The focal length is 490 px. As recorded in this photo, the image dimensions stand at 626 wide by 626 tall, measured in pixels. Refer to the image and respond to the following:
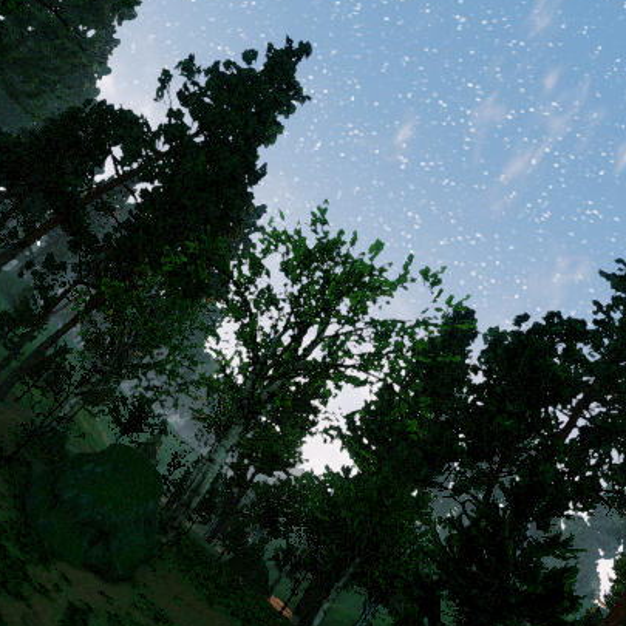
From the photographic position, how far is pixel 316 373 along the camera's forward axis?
26.8 meters

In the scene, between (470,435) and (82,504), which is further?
(470,435)

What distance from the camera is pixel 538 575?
62.3ft

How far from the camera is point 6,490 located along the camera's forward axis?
19.6 metres

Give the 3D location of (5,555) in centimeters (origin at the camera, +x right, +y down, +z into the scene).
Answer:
(-895, 704, 1306)

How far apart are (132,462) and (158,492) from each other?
2.13 m

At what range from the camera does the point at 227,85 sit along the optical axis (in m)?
45.5

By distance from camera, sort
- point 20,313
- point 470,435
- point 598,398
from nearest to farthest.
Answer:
point 470,435, point 20,313, point 598,398

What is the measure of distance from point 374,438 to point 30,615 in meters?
46.7

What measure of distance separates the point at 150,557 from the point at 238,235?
30.0 meters

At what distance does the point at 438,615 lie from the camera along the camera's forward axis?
20.5m

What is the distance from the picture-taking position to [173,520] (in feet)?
84.6

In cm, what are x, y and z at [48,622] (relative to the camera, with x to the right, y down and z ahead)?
(-718, 836, 1223)

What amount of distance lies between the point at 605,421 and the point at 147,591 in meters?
44.9

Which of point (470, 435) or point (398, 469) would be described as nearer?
point (470, 435)

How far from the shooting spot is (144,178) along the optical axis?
39808mm

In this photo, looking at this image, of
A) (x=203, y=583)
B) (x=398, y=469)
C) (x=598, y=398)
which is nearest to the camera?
(x=203, y=583)

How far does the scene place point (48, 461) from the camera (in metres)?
27.7

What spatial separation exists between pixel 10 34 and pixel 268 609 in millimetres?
88818

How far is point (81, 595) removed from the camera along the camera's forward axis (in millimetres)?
16020

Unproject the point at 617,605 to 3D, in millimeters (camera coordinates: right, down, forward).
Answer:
(21855, 21401, 38133)

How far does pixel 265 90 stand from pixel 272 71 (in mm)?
2436
